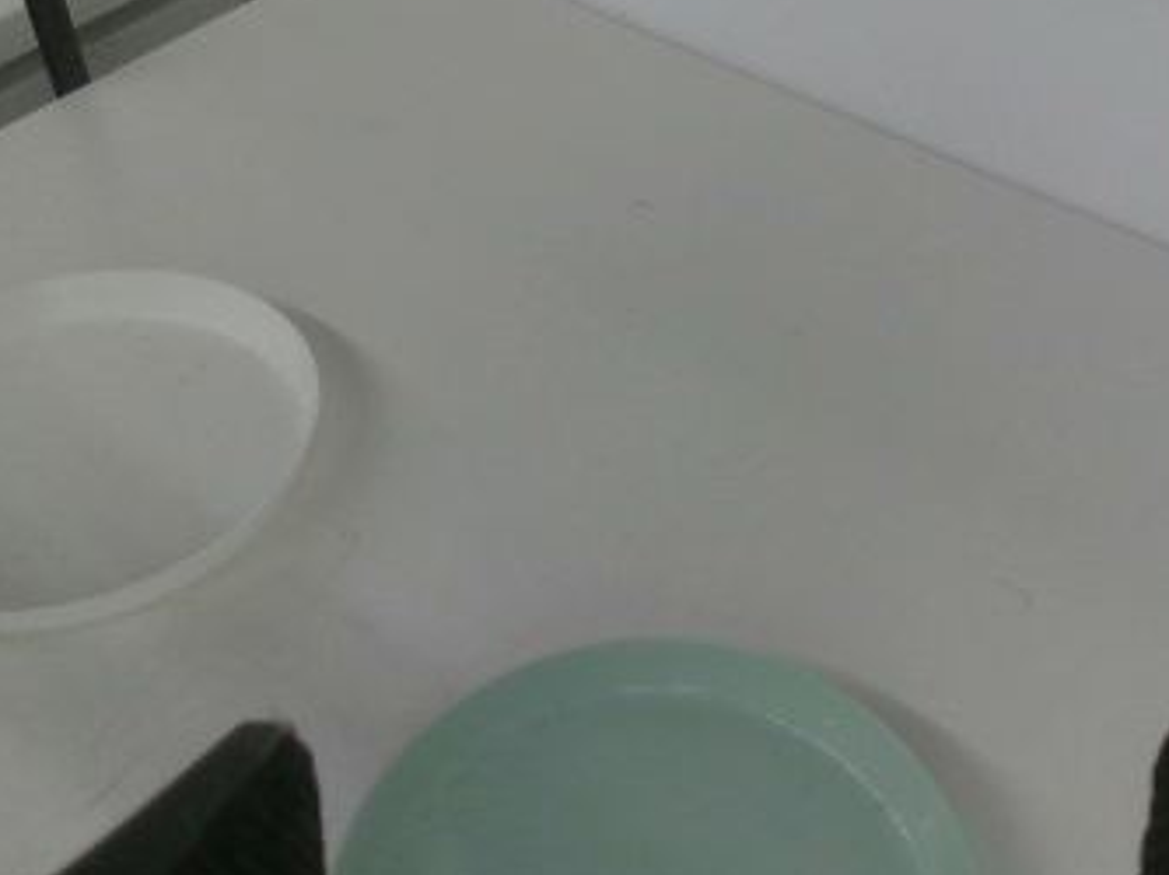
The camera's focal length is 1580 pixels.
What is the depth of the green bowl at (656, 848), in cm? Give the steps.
True span ≈ 18.2 cm
Opposite edges: (348, 838), (964, 838)
Span in the image = 964 − 348 = 616 px
Depth = focal length × true span / span in the image = 1580 × 18.2 / 616 = 46.7 cm
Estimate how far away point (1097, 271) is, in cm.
66.6
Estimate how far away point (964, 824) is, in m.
0.489
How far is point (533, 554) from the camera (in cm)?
56.4
